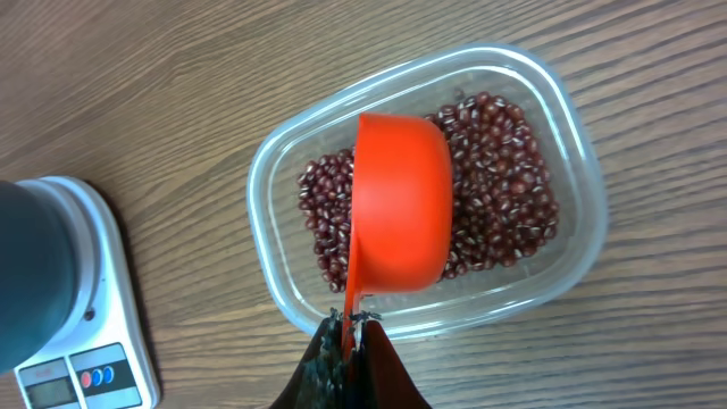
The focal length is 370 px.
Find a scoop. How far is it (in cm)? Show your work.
Pixel: (402, 175)
Opposite edges: (351, 232), (449, 239)
Apparent span = sqrt((449 - 351)^2 + (239 - 232)^2) = 98 px
Actual span ≈ 2.9 cm
Depth = focal length * actual span / apparent span = 370 * 2.9 / 98 = 10.9 cm
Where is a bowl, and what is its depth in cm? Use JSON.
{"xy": [478, 299], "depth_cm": 16.1}
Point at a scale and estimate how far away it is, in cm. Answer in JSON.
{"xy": [89, 373], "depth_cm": 31.4}
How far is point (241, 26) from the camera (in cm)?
28.7
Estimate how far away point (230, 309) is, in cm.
28.7
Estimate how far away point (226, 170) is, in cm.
29.0
